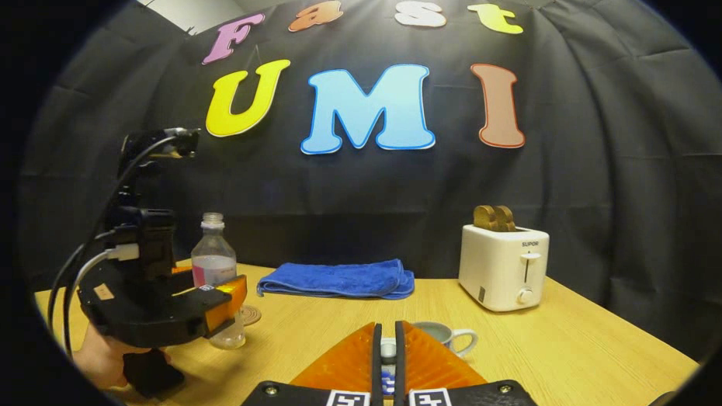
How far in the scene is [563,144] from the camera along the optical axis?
55.3cm

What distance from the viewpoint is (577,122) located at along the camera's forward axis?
0.512 metres

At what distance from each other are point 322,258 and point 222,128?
22.16 inches

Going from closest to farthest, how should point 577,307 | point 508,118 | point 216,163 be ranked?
point 577,307 < point 508,118 < point 216,163

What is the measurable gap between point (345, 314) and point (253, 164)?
52.3 cm

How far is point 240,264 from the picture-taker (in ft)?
2.365

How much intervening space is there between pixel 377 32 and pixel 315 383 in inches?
37.69

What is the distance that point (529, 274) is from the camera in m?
0.350

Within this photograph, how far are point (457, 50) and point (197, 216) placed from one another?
105.7 centimetres

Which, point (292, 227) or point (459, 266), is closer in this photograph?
point (459, 266)

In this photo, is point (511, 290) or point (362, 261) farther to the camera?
point (362, 261)

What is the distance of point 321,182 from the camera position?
648mm

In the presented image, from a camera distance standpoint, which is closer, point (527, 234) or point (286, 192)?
point (527, 234)

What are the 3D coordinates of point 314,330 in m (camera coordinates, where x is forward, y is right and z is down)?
(0.354, -0.081, 0.234)

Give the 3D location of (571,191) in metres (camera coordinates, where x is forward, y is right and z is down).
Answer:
(0.532, 0.609, -0.051)

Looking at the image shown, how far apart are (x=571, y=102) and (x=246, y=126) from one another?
1.030 metres

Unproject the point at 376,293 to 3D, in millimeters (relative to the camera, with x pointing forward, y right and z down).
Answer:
(494, 29, 216)

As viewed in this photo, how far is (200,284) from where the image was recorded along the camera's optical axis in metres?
0.242

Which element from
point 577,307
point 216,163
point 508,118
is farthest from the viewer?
point 216,163

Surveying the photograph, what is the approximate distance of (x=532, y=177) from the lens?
1.929 feet

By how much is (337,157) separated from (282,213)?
23.0 centimetres

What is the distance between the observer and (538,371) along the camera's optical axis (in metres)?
0.177

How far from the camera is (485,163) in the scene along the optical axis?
0.602 meters
